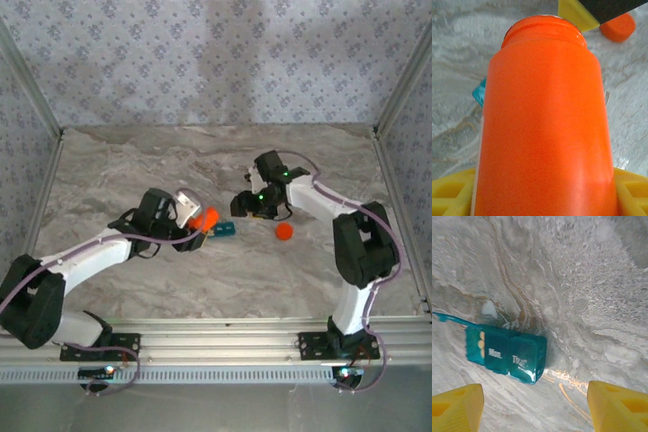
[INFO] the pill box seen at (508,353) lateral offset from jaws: left 2.3 centimeters
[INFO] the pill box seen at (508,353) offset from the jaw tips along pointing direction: 6.2 centimeters
